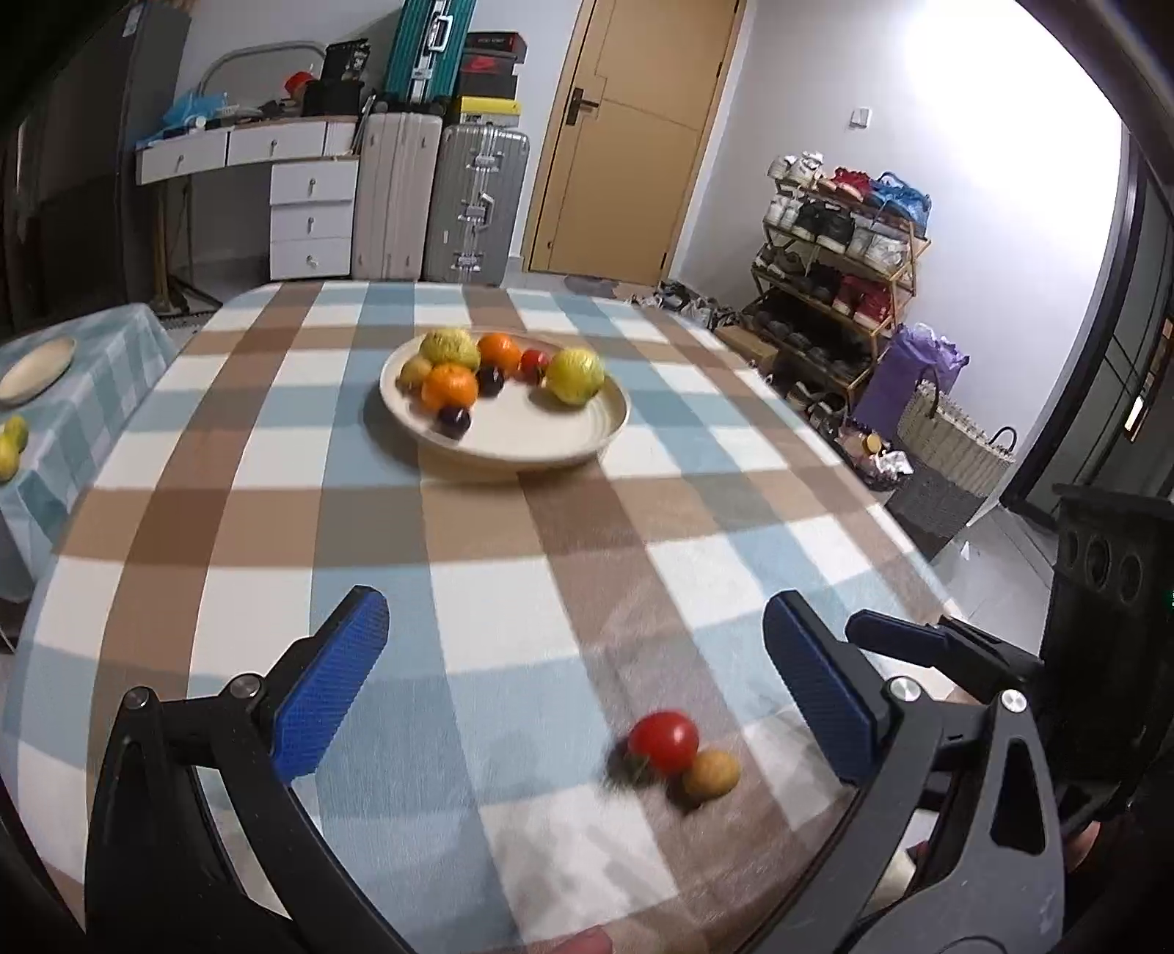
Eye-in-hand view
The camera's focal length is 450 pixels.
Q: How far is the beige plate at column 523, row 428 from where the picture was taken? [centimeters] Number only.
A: 34.7
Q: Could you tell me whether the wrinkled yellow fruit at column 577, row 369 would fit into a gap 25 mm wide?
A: no
